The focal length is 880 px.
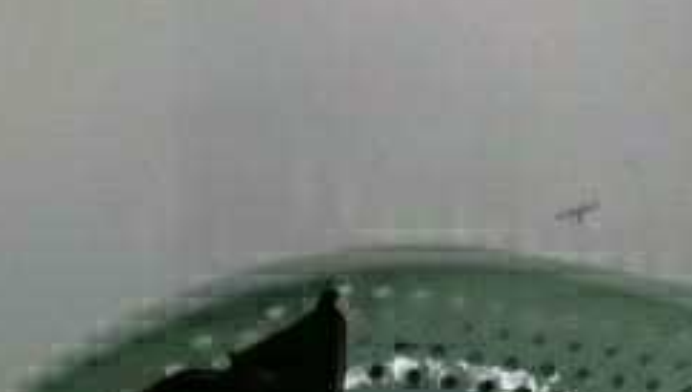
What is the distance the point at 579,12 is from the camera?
22.1cm

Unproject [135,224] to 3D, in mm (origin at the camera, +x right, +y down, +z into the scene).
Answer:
(-53, 7, 224)

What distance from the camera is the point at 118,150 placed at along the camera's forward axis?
8.84 inches

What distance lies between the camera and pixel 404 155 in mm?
222

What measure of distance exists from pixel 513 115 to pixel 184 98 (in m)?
0.083

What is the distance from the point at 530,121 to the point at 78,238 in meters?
0.117

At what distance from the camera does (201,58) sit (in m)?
0.224

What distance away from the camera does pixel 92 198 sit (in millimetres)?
224

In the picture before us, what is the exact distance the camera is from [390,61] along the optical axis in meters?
0.222

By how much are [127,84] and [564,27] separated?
11.2 centimetres

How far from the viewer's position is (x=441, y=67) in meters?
0.222

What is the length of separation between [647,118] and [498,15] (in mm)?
46

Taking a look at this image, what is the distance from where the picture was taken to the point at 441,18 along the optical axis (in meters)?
0.222

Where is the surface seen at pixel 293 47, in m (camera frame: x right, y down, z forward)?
(-0.013, -0.038, 0.223)

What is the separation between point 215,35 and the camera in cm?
22.4

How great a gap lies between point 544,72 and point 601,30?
0.018m

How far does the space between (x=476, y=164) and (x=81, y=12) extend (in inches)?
4.21

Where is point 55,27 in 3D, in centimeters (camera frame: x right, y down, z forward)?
(-7.3, -4.3, 22.5)
